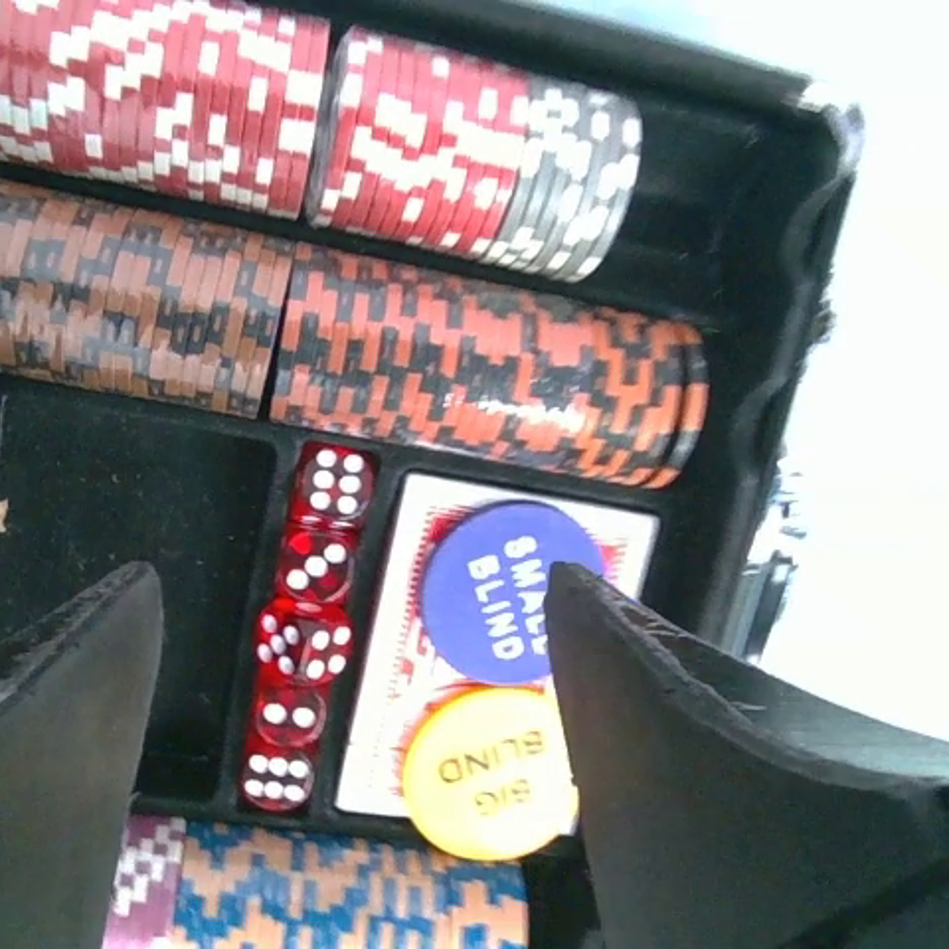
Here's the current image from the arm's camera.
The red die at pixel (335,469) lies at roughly 200 mm from the camera.
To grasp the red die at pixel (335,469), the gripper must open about 18 mm.
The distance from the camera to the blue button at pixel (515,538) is 205 mm.
